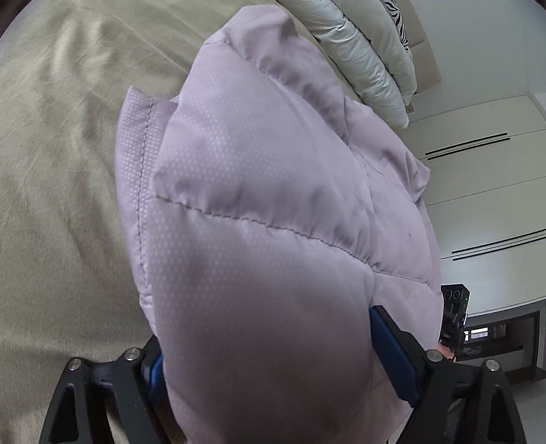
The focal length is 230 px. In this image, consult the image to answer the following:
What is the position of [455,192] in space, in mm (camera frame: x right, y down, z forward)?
(1549, -289, 1530)

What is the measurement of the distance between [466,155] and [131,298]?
7.838ft

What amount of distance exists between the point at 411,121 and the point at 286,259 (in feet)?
8.588

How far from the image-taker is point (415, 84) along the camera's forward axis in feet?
2.077

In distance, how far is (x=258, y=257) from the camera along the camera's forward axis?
0.203 ft

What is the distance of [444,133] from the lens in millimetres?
1684

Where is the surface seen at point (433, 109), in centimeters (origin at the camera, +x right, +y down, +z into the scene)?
(157.4, -117.8, 171.7)

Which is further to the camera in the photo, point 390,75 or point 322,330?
point 390,75

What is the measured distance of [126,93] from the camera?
8.7 centimetres

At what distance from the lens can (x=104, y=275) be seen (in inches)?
2.58

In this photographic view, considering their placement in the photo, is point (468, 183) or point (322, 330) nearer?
point (322, 330)

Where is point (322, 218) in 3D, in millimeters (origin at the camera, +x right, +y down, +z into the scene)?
(18, -1, 83)

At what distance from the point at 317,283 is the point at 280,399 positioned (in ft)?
0.132

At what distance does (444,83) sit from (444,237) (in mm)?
1404

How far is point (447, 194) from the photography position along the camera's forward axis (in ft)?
5.190

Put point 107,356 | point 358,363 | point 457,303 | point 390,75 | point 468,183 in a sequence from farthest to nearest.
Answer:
1. point 468,183
2. point 390,75
3. point 457,303
4. point 358,363
5. point 107,356

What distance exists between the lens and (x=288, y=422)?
0.055 metres

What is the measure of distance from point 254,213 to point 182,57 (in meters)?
0.143

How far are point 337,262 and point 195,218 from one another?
0.055 meters

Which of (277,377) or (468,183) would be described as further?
(468,183)

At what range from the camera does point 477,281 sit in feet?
4.004

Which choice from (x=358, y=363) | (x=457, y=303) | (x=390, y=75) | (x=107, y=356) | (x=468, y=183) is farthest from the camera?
(x=468, y=183)

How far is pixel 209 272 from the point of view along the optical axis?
53 millimetres
